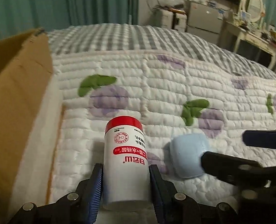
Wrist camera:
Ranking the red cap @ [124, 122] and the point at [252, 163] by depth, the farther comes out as the red cap @ [124, 122].
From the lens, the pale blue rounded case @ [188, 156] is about 143mm away.
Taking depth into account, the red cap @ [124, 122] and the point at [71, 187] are 76mm apart.
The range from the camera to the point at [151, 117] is 174mm.
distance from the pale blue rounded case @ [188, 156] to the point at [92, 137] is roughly 101mm
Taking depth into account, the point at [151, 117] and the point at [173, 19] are 1506mm apart.
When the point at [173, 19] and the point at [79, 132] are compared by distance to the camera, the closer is the point at [79, 132].
